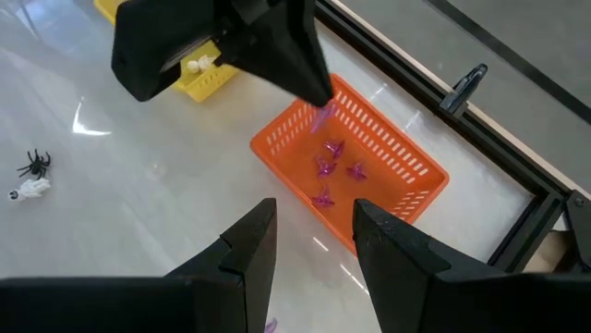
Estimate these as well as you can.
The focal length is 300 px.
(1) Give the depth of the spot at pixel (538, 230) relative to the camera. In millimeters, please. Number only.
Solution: 300
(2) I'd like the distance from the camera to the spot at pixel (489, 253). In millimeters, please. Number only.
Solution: 309
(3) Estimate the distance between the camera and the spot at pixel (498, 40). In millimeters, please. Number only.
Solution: 1425
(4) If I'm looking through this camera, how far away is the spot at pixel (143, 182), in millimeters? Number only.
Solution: 317
